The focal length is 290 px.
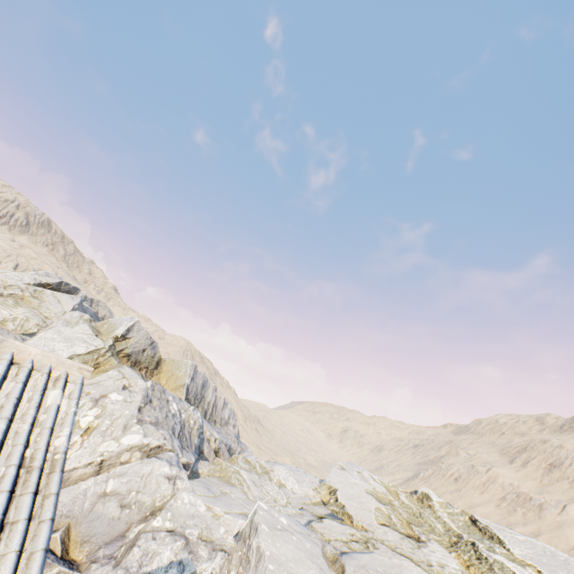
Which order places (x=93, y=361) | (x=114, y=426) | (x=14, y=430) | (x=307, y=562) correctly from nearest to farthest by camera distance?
1. (x=14, y=430)
2. (x=307, y=562)
3. (x=114, y=426)
4. (x=93, y=361)

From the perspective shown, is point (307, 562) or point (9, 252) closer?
point (307, 562)

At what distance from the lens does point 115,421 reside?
529 inches

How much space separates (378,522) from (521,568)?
16.7ft

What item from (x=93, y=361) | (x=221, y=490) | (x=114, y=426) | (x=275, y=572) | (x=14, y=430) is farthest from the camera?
(x=93, y=361)

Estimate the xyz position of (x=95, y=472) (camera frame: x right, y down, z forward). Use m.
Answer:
(-7.71, 7.46, 11.56)

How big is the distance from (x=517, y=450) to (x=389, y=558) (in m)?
88.6

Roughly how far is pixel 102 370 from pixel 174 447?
1027 cm

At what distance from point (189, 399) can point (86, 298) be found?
71.4ft

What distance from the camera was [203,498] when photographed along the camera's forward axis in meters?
13.1

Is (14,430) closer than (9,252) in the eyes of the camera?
Yes

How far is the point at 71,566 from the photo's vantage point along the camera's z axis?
806 centimetres

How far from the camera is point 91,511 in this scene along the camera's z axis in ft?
32.0

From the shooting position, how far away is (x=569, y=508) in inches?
1772

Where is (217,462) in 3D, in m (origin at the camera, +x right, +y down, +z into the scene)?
(-4.97, 12.54, 20.53)

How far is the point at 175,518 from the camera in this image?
9438 mm

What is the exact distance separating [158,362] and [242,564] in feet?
66.4

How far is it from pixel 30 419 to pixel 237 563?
9.37m

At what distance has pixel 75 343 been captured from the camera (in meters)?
20.9

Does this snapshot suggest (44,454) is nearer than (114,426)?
Yes

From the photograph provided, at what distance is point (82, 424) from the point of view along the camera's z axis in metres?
13.1

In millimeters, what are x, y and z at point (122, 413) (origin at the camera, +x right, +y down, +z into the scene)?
(-7992, 6163, 13938)

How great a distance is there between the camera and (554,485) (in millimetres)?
53562
